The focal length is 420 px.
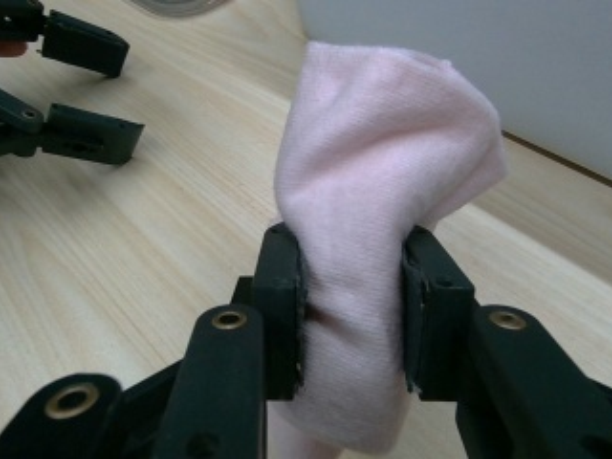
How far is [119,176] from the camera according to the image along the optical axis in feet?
0.673

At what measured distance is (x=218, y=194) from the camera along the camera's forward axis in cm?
19.3

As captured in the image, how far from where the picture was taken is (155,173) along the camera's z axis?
204 millimetres

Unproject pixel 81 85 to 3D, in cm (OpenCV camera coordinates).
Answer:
(-13.4, -8.7, 24.8)

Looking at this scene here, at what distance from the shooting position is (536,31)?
0.145m

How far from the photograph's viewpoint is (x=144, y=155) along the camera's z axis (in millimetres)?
211

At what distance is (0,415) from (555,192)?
0.234 meters

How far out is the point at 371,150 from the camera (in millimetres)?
82

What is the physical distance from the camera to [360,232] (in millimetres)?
80

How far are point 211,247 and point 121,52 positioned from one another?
0.455 ft

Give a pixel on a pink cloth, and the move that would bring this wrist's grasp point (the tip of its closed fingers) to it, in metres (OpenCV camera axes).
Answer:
[383,192], offset (0.005, -0.014, -0.031)

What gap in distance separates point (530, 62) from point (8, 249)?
23.4 centimetres

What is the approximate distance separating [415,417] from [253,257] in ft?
0.281

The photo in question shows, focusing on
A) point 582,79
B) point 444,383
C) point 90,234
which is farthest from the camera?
point 90,234

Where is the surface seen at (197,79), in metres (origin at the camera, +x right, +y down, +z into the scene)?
(-0.062, -0.087, 0.240)

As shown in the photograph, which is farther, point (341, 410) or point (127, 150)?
point (127, 150)

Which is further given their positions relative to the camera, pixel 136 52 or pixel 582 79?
pixel 136 52

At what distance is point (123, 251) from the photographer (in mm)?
182
